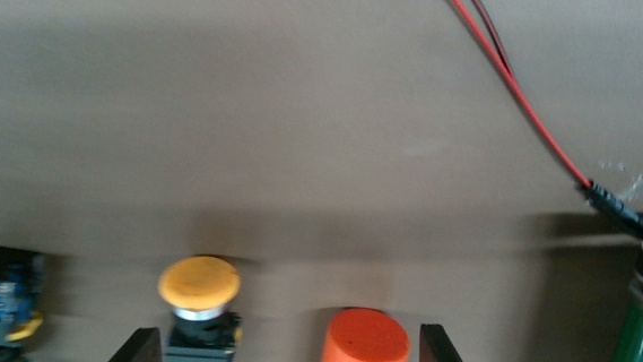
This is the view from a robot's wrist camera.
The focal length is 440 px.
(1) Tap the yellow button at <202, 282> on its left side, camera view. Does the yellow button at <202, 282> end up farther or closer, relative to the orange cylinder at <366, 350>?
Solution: closer
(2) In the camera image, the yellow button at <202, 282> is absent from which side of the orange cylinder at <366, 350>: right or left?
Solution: right
